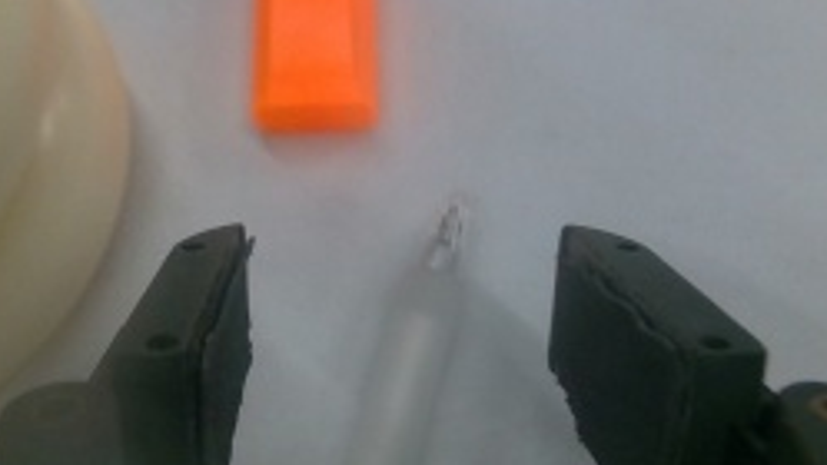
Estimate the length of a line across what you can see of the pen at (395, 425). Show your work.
True size ≈ 1.2 cm
Edge pixels: (360, 414), (427, 435)
Apparent size = √((427 − 360)² + (435 − 414)²) = 70 px
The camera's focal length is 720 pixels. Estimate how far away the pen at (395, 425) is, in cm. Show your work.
Distance from the camera = focal length × true size / apparent size = 720 × 1.2 / 70 = 12.3 cm
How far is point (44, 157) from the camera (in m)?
0.11
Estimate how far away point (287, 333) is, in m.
0.13
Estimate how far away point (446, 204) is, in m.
0.14
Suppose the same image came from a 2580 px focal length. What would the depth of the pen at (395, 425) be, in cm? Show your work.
Distance from the camera = focal length × true size / apparent size = 2580 × 1.2 / 70 = 44.2 cm
